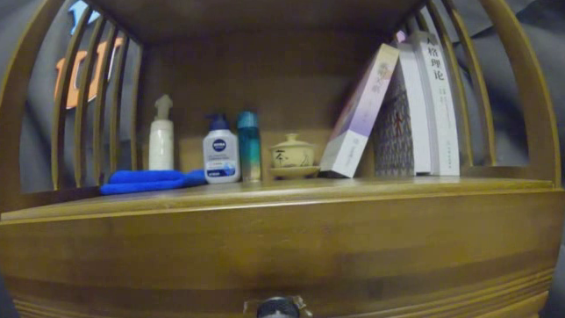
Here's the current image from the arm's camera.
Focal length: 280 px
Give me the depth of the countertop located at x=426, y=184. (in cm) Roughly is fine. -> About 17 cm.
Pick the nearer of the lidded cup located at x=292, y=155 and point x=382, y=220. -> Point x=382, y=220.
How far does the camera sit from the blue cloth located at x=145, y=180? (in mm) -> About 367 mm.
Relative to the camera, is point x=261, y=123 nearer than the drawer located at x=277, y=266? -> No.
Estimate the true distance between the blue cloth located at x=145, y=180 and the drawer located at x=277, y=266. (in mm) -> About 288 mm.
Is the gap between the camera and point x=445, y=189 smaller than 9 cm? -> No.
